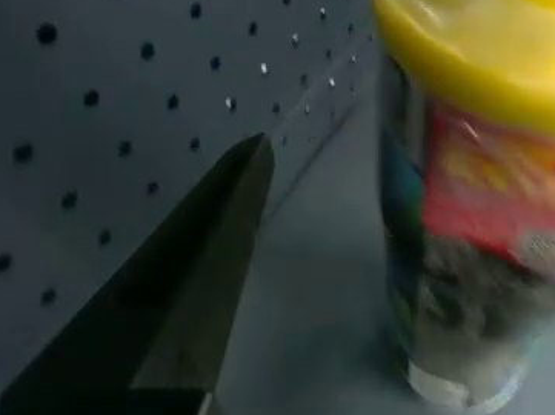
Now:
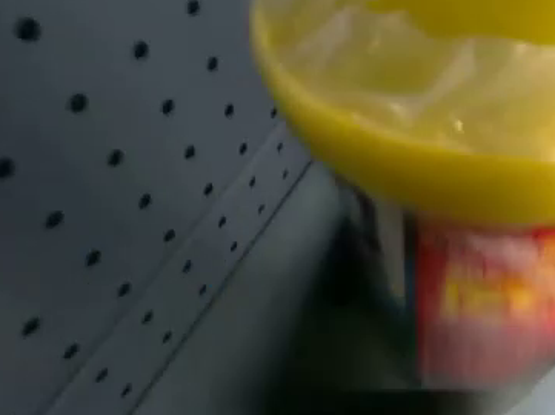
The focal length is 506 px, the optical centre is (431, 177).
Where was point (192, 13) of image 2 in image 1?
out of view
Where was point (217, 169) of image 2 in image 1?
[257, 126]
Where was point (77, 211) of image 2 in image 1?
[146, 147]
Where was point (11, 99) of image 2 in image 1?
[104, 45]
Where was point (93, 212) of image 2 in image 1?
[158, 150]
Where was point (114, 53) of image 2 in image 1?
[179, 14]
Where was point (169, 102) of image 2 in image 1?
[220, 61]
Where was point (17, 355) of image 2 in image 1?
[98, 264]
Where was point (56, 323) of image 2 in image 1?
[127, 242]
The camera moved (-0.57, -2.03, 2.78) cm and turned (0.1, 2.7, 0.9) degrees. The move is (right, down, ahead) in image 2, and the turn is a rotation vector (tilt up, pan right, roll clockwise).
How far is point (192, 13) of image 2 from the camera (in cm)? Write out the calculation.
Same point in image 1: out of view, so can't triangulate
Depth ≈ 18.2 cm
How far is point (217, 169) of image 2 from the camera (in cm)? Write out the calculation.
Same point in image 1: (257, 126)
Lens distortion: small
Without the rotation = (257, 126) rotated by (-0.1, -2.7, -0.9) degrees = (229, 129)
Shift in y = 129 - 169 = -40 px
Pixels from centre = 129 - 177 = -48 px
Depth = (focal length × move down - pixels from centre × move ahead) / shift = (506 × (-2.03) - (-48) × 2.78) / (-40) = (-1027.18 - (-133.44)) / (-40) = -893.74 / (-40) = 22.3 cm
